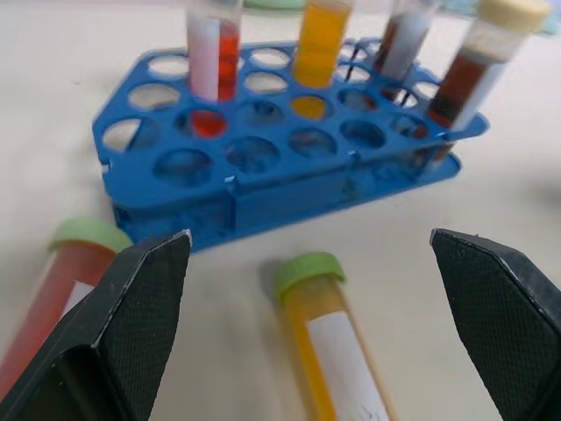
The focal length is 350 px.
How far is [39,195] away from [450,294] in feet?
0.67

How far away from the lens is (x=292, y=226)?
0.661ft

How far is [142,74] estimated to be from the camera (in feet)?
0.68

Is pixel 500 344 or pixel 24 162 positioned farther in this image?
pixel 24 162

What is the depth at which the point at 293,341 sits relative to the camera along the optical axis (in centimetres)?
15.7

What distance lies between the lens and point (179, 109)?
191 mm

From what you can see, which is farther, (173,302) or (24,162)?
(24,162)

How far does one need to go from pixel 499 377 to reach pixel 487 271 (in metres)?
0.02

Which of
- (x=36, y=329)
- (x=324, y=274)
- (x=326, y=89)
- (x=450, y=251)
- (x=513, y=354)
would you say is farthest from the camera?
(x=326, y=89)

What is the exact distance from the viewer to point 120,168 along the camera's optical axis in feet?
0.51

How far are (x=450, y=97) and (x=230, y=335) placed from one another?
188 millimetres

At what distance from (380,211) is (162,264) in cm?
16.8

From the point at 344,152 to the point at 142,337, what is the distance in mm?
145

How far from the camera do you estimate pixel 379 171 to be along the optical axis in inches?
9.72

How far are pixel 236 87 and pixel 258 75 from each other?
0.108ft

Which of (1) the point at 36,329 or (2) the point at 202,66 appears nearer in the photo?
(1) the point at 36,329

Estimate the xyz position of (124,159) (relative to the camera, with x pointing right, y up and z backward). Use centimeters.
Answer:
(-7.2, 2.6, -15.8)

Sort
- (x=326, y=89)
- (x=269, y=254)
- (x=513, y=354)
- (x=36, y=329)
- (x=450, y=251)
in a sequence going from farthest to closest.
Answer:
(x=326, y=89) > (x=269, y=254) > (x=36, y=329) > (x=450, y=251) > (x=513, y=354)

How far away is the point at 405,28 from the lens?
22.7cm

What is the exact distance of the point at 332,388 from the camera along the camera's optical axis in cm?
12.8

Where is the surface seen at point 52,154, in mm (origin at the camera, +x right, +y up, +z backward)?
(-141, 37, -210)

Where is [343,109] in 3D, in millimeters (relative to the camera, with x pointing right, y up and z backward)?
(39, 66, -216)

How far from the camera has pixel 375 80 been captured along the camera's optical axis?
0.814 feet
